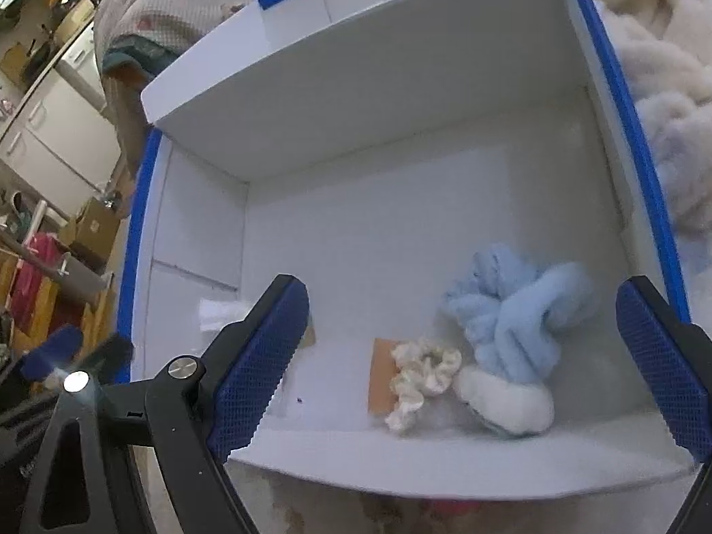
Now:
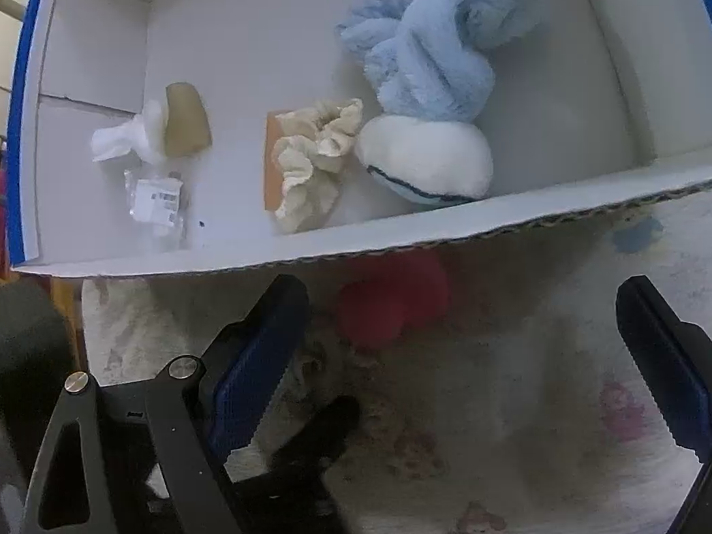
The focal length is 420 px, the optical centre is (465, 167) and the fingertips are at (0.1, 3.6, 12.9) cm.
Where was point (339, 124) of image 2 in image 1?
[444, 368]
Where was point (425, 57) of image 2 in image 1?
[517, 345]
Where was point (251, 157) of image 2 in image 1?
[355, 365]
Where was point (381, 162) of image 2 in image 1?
[479, 408]
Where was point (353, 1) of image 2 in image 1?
[455, 271]
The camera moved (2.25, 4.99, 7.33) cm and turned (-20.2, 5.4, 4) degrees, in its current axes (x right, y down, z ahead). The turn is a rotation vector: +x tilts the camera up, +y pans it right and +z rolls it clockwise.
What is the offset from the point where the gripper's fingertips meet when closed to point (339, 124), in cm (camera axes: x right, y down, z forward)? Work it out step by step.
In image 1: (444, 368)
Lens distortion: too large to triangulate
Depth by eye ≈ 16.5 cm
Right of the camera ≈ -5.1 cm
Down from the camera ≈ -1.8 cm
From the fingertips = (right, down, depth) - fingertips = (-5.1, -1.8, 16.5) - (0.1, 3.6, 12.9) = (-5.2, -5.4, 3.6) cm
Would closing now pinch that exact spot? no
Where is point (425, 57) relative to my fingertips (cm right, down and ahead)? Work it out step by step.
In image 1: (517, 345)
Lens distortion: too large to triangulate
Depth by eye ≈ 13.5 cm
Right of the camera = (x - centre x) × depth / focal length = (425 - 465) × 13.5 / 420 = -1.3 cm
Down from the camera = (y - centre y) × depth / focal length = (57 - 167) × 13.5 / 420 = -3.5 cm
From the fingertips = (right, down, depth) - fingertips = (-1.3, -3.5, 13.5) - (0.1, 3.6, 12.9) = (-1.4, -7.1, 0.6) cm
Would closing now pinch that exact spot? no
